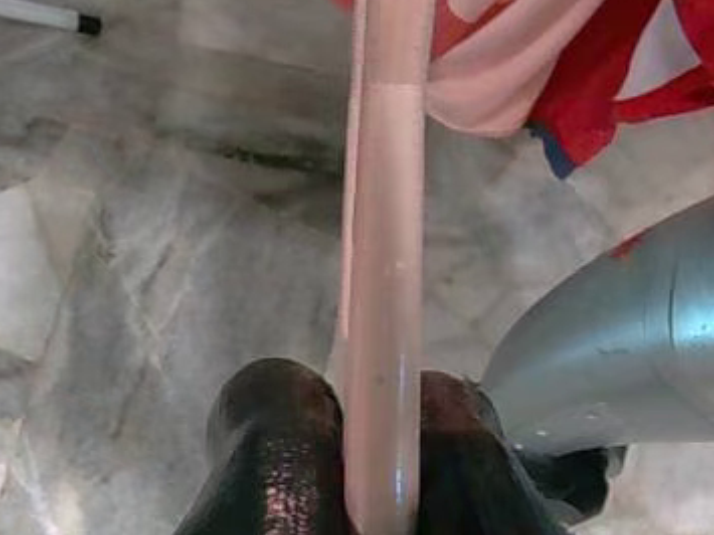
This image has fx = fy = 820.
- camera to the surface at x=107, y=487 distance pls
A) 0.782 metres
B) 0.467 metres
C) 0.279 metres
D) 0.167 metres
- A
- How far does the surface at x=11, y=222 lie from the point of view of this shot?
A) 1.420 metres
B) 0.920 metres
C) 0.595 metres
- B
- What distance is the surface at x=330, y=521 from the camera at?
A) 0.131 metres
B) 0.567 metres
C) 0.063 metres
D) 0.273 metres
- C
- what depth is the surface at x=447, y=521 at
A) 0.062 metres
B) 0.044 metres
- A
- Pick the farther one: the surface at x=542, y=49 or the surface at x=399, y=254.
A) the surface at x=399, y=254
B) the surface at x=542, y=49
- B
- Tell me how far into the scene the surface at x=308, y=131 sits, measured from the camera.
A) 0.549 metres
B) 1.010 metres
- B
